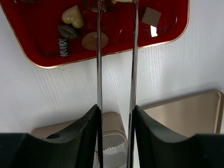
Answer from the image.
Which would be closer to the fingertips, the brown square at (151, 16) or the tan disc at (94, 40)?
The tan disc
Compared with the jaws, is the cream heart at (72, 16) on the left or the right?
Left
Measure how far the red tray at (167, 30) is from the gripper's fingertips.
15.8cm
